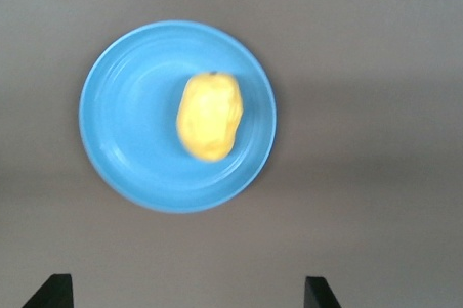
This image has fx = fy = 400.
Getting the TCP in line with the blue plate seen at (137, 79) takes 2.7 in to the left and 3.7 in up.
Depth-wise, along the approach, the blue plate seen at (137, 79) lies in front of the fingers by 10.0 in.
